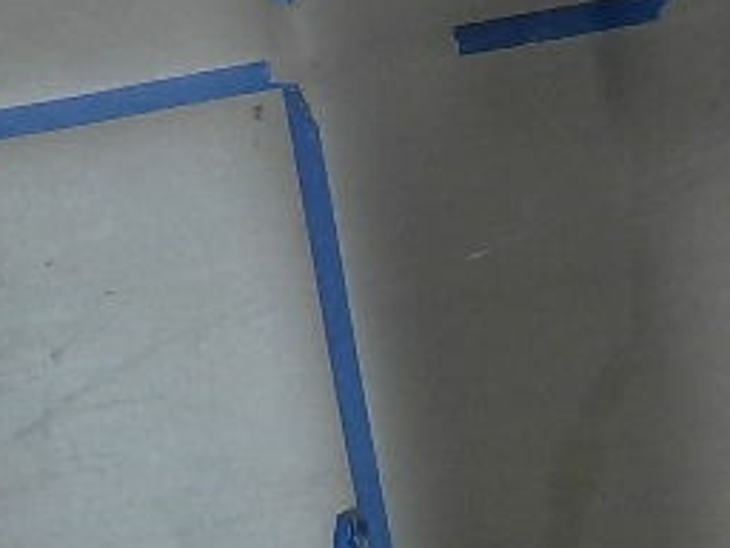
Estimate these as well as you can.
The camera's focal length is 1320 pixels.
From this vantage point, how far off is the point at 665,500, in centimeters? About 48.3 cm.
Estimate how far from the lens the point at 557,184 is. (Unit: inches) I'd estimate 18.0 in.
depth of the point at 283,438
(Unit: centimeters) Depth: 47.5 cm.
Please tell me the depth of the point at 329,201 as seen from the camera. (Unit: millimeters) 457 mm, roughly.
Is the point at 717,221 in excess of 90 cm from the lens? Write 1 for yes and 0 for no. 0
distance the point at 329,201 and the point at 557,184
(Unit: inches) Straight line: 3.1 in.
